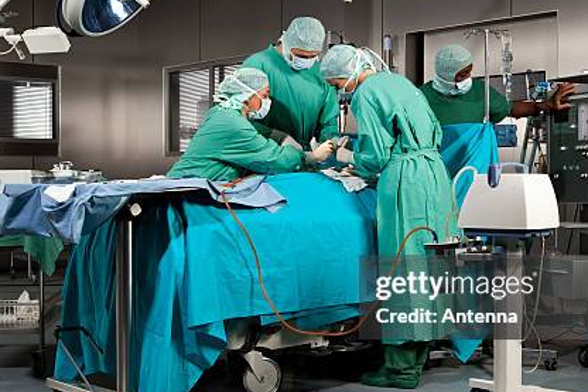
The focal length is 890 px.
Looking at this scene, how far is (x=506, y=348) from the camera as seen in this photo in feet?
11.2

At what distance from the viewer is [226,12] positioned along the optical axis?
364 inches

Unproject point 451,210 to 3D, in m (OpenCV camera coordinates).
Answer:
(0.77, 0.07, 4.33)

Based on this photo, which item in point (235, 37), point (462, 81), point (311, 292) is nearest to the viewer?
point (311, 292)

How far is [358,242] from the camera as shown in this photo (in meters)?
4.27

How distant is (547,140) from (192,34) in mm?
5045

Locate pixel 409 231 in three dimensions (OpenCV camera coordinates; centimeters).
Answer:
(54, 17, 416)

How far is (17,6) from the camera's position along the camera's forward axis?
947cm

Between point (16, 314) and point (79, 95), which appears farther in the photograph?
point (79, 95)

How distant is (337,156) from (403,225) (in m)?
0.88

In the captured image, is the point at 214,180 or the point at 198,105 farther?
the point at 198,105

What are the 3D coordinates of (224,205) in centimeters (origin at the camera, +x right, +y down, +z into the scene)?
(-30, 4, 376)

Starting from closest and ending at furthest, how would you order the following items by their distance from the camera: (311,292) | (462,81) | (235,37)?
(311,292)
(462,81)
(235,37)

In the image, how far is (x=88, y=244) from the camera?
4.15m

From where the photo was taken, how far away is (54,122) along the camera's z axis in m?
9.83

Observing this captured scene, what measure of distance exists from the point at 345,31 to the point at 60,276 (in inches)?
151

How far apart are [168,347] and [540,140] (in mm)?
3151

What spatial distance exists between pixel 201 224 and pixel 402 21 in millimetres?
4487

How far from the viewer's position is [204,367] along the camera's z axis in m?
3.65

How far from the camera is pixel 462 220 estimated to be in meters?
3.40

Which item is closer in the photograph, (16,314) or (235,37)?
(16,314)

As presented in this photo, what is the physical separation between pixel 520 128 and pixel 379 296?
3033 millimetres

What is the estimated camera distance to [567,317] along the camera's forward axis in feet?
19.4
